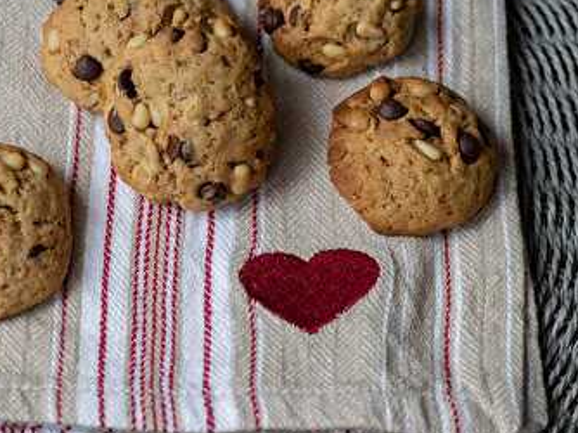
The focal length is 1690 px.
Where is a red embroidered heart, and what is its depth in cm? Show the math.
Location: (308, 284)
Opposite edges: (244, 288), (378, 277)
Size in the image = sqrt((378 - 244)^2 + (288 - 277)^2) = 134 px
Actual size: about 4.5 cm
Distance = focal length * actual size / size in the image = 1690 * 4.5 / 134 = 56.8 cm
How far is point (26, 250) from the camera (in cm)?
54.7
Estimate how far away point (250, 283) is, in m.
0.568
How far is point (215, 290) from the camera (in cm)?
56.8
